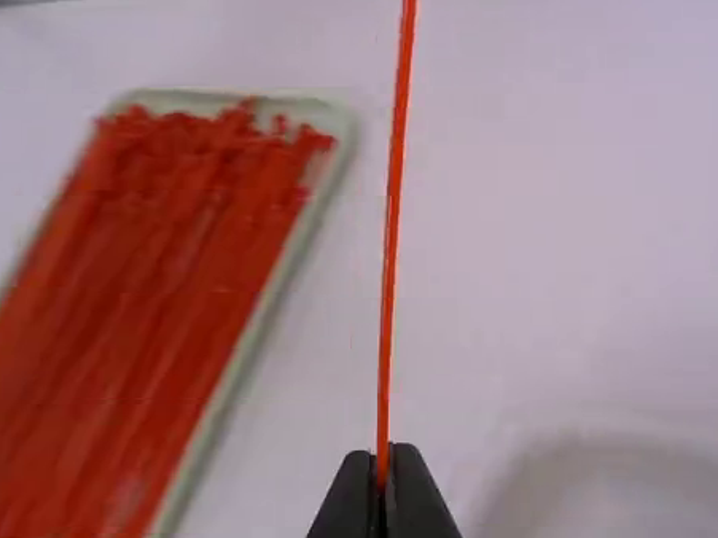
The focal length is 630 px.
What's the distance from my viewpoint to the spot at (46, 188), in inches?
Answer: Roughly 21.0 in from the viewpoint.
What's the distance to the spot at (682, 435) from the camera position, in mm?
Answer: That's 225 mm.
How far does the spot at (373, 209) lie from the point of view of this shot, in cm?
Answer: The spot at (373, 209) sits about 34.5 cm away.
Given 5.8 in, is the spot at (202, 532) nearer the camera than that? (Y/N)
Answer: N
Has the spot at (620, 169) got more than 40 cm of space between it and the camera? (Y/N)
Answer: N
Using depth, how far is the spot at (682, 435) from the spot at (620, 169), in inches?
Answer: Somewhere around 4.7 in.
